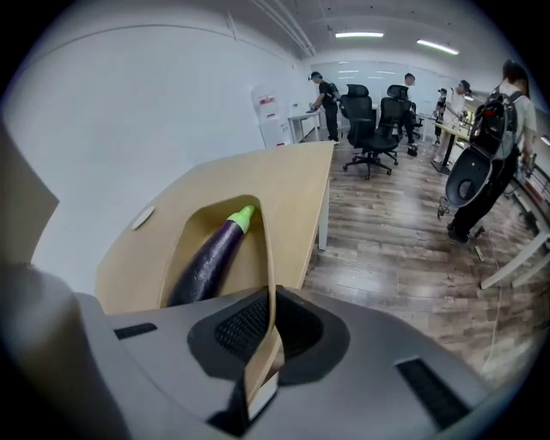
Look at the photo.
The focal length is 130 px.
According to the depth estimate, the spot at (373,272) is 68.1 cm from the camera.
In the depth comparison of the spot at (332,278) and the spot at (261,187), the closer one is the spot at (261,187).
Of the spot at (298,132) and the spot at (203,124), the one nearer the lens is the spot at (203,124).
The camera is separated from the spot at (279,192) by 28.7 cm.
